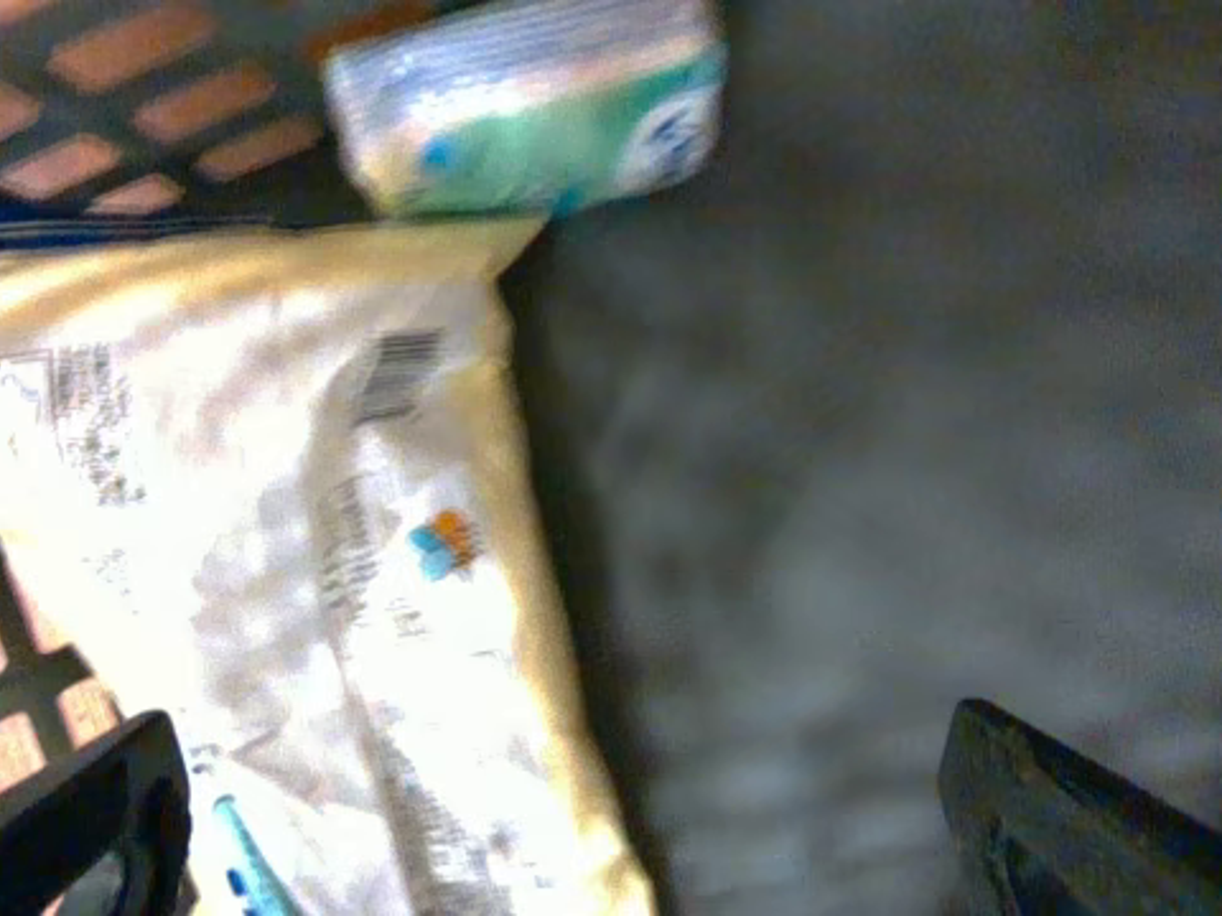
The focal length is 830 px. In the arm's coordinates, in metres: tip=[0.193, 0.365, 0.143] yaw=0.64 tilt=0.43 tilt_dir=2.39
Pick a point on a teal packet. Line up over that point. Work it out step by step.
Teal packet: at (535, 105)
Spot straight below the gripper: (605, 579)
Error right in the image ≈ -0.013 m
Error up in the image ≈ 0.102 m
Image right, in the arm's axes = (cos(yaw), sin(yaw)) = (cos(0.64), sin(0.64)) = (0.802, 0.597)
Image up, in the arm's axes = (-sin(yaw), cos(yaw)) = (-0.597, 0.802)
Move = error right × image right + error up × image up = -0.013 × (0.802, 0.597) + 0.102 × (-0.597, 0.802) = (-0.071, 0.074) m
New position = tip + move = (0.193, 0.365) + (-0.071, 0.074) = (0.122, 0.439) m
Distance to move = √((-0.071)² + 0.074²) = 0.103 m
Already lined up (within 0.02 m)? 0.103 ≥ 0.02, so no
